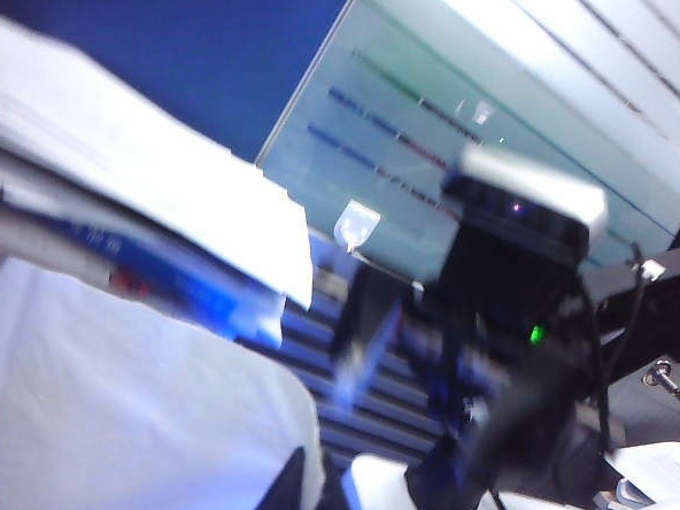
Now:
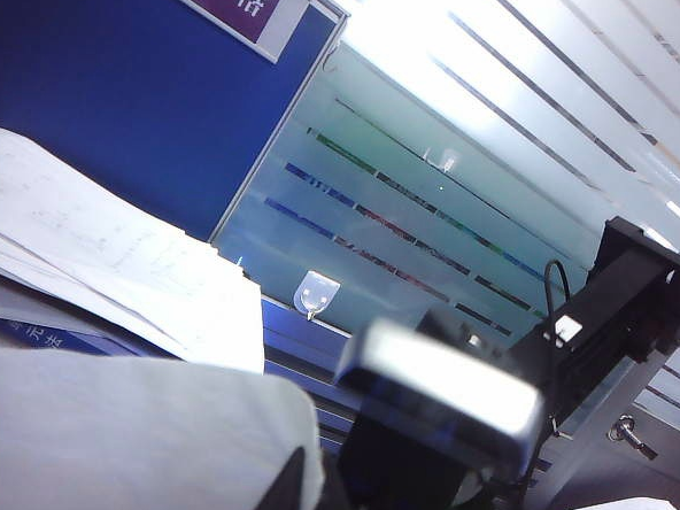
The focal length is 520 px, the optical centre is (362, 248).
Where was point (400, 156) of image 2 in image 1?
[446, 83]
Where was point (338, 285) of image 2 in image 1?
[378, 217]
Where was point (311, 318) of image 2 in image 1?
[351, 251]
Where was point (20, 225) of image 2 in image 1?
[75, 130]
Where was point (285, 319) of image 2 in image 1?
[325, 251]
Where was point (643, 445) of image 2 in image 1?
[679, 390]
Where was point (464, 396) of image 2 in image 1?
moved
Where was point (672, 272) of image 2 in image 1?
moved
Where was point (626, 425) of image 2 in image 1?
[662, 370]
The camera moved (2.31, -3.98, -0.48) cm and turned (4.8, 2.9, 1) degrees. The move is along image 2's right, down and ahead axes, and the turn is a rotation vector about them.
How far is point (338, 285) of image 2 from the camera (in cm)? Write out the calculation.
In image 1: (378, 217)
Lens distortion: small
With the camera's turn undone = (378, 217) rotated by (-4.8, -2.9, -1) degrees = (351, 261)
Disparity in y = 261 − 285 = -24 px
Pixels from centre = 261 − 248 = 13 px
Depth = (focal length × move down − pixels from centre × move ahead) / disparity = (520 × (-3.98) − 13 × (-0.48)) / (-24) = (-2069.6 − (-6.24)) / (-24) = -2063.36 / (-24) = 86.0 cm
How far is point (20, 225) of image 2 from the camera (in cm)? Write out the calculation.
In image 1: (75, 130)
Lens distortion: small
With the camera's turn undone = (75, 130) rotated by (-4.8, -2.9, -1) degrees = (43, 178)
Disparity in y = 178 − 225 = -47 px
Pixels from centre = 178 − 248 = -70 px
Depth = (focal length × move down − pixels from centre × move ahead) / disparity = (520 × (-3.98) − (-70) × (-0.48)) / (-47) = (-2069.6 − 33.6) / (-47) = -2103.2 / (-47) = 44.7 cm
